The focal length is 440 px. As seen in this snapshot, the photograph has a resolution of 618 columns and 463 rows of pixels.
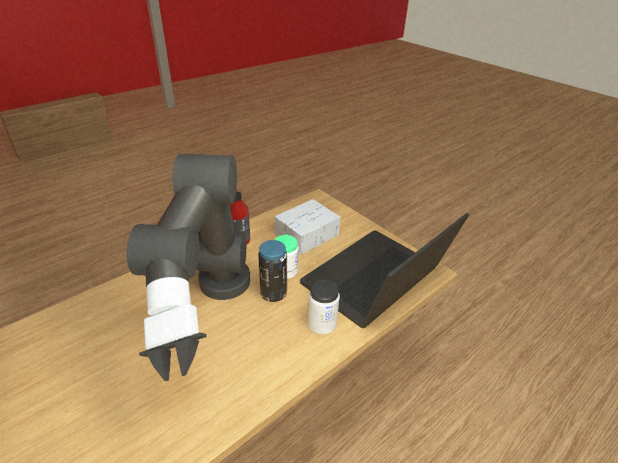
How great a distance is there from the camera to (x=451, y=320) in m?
1.87

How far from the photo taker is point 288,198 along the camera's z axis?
2.60 m

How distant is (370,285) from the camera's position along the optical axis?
1.11m

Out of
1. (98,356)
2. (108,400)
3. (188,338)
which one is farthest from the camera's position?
(98,356)

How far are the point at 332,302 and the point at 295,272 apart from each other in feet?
0.73

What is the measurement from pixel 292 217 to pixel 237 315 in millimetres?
344

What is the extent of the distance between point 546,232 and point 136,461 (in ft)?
7.64

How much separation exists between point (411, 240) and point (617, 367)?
3.345 feet

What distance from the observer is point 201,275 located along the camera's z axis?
109.0 centimetres

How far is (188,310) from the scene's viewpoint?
75.1 cm

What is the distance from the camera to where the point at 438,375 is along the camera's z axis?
5.399 feet

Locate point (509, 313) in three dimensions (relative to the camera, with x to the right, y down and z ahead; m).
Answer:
(0.879, 0.362, 1.909)

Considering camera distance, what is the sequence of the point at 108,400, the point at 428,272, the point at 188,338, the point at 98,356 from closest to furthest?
the point at 188,338, the point at 108,400, the point at 98,356, the point at 428,272

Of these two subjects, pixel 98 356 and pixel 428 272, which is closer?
pixel 98 356

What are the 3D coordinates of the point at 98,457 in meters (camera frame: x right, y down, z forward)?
(-0.370, 0.397, 0.763)

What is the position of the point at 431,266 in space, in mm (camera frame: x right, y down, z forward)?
(317, 92, 1130)

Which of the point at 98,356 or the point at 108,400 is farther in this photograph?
the point at 98,356

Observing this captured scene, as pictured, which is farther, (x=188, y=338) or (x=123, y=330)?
(x=123, y=330)

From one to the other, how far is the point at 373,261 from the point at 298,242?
0.21 metres

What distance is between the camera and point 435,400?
156.2cm

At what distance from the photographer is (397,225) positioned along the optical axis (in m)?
2.42

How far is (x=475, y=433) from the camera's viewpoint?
1468 mm

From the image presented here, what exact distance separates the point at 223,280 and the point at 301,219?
29.9 centimetres
